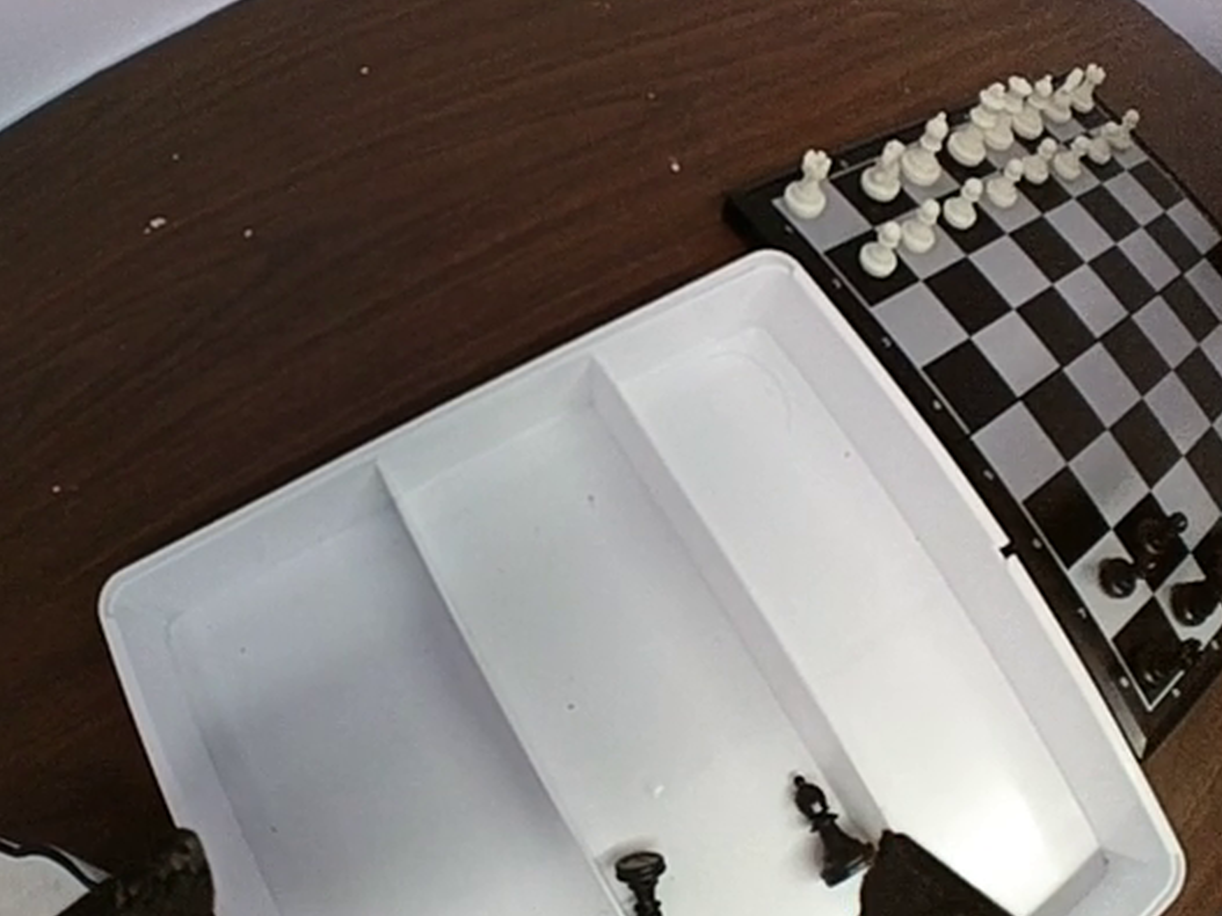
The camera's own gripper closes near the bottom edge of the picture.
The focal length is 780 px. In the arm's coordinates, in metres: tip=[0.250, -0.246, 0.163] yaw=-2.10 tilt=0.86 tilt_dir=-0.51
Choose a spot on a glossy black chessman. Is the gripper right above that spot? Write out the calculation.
Glossy black chessman: pixel (641, 868)
Where the gripper would land: (551, 853)
Error right in the picture ≈ 0.027 m
Error up in the picture ≈ -0.005 m
Picture right, in the arm's axes = (cos(yaw), sin(yaw)) = (cos(-2.10), sin(-2.10)) = (-0.505, -0.863)
Picture up, in the arm's axes = (-sin(yaw), cos(yaw)) = (0.863, -0.505)
Move = error right · picture right + error up · picture up = 0.027 · (-0.505, -0.863) + (-0.005) · (0.863, -0.505) = (-0.018, -0.021) m
Goal = tip + move = (0.250, -0.246) + (-0.018, -0.021) = (0.232, -0.267) m
Distance to move = √((-0.018)² + (-0.021)²) = 0.028 m
Lined up (within 0.02 m)? 0.028 ≥ 0.02, so no
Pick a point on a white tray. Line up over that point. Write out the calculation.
White tray: pixel (553, 634)
Where the gripper would land: (551, 853)
Error right in the picture ≈ 0.001 m
Error up in the picture ≈ 0.072 m
Picture right, in the arm's axes = (cos(yaw), sin(yaw)) = (cos(-2.10), sin(-2.10)) = (-0.505, -0.863)
Picture up, in the arm's axes = (-sin(yaw), cos(yaw)) = (0.863, -0.505)
Move = error right · picture right + error up · picture up = 0.001 · (-0.505, -0.863) + 0.072 · (0.863, -0.505) = (0.062, -0.037) m
Goal = tip + move = (0.250, -0.246) + (0.062, -0.037) = (0.312, -0.283) m
Distance to move = √(0.062² + (-0.037)²) = 0.072 m
Already lined up (within 0.02 m)? 0.072 ≥ 0.02, so no
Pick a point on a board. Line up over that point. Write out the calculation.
Board: pixel (1070, 339)
Where the gripper would land: (551, 853)
Error right in the picture ≈ 0.226 m
Error up in the picture ≈ 0.183 m
Picture right, in the arm's axes = (cos(yaw), sin(yaw)) = (cos(-2.10), sin(-2.10)) = (-0.505, -0.863)
Picture up, in the arm's axes = (-sin(yaw), cos(yaw)) = (0.863, -0.505)
Move = error right · picture right + error up · picture up = 0.226 · (-0.505, -0.863) + 0.183 · (0.863, -0.505) = (0.044, -0.287) m
Goal = tip + move = (0.250, -0.246) + (0.044, -0.287) = (0.294, -0.533) m
Distance to move = √(0.044² + (-0.287)²) = 0.290 m
Already lined up (within 0.02 m)? 0.290 ≥ 0.02, so no
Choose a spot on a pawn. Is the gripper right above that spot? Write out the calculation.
Pawn: pixel (884, 177)
Where the gripper would land: (551, 853)
Error right in the picture ≈ 0.149 m
Error up in the picture ≈ 0.259 m
Picture right, in the arm's axes = (cos(yaw), sin(yaw)) = (cos(-2.10), sin(-2.10)) = (-0.505, -0.863)
Picture up, in the arm's axes = (-sin(yaw), cos(yaw)) = (0.863, -0.505)
Move = error right · picture right + error up · picture up = 0.149 · (-0.505, -0.863) + 0.259 · (0.863, -0.505) = (0.148, -0.259) m
Goal = tip + move = (0.250, -0.246) + (0.148, -0.259) = (0.398, -0.505) m
Distance to move = √(0.148² + (-0.259)²) = 0.298 m
Lined up (within 0.02 m)? 0.298 ≥ 0.02, so no
